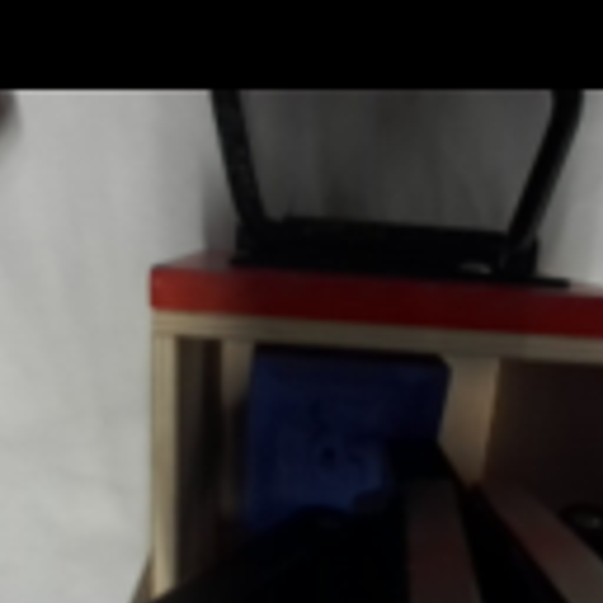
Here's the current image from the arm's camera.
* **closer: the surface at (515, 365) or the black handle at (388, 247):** The black handle at (388, 247).
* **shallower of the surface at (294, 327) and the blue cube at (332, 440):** The surface at (294, 327).
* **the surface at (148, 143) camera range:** 20 cm.
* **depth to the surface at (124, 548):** 24 cm.
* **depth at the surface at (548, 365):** 18 cm.
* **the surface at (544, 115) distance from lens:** 20 cm.
